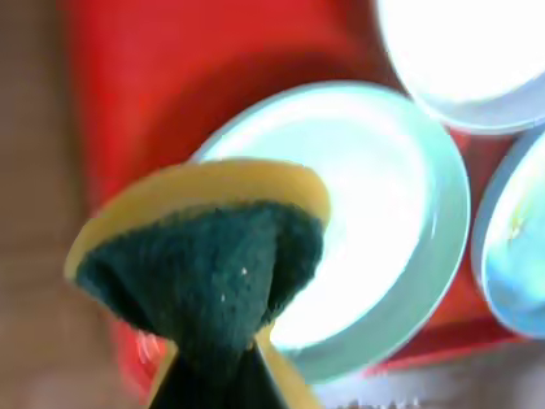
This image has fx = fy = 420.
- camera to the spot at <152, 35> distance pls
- About 7.4in.
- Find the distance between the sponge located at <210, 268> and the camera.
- About 2.8in.
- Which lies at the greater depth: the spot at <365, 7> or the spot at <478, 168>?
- The spot at <478, 168>.
